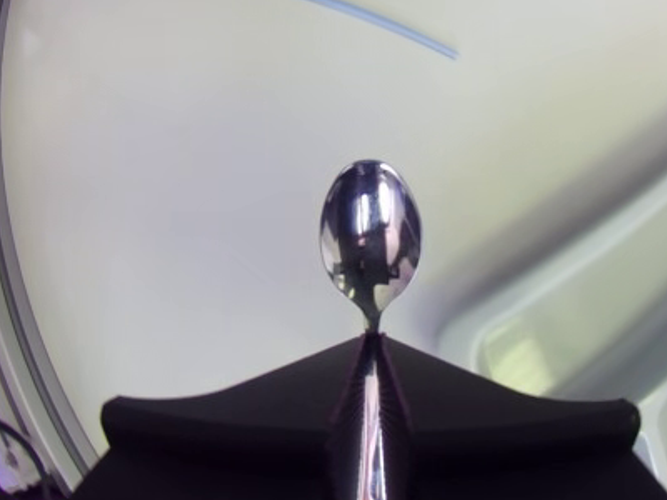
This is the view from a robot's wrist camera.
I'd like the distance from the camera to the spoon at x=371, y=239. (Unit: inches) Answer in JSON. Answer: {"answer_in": 4.0}
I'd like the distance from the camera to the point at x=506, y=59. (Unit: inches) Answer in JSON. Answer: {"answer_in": 7.2}
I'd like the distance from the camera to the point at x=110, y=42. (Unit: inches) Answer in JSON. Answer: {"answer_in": 8.8}
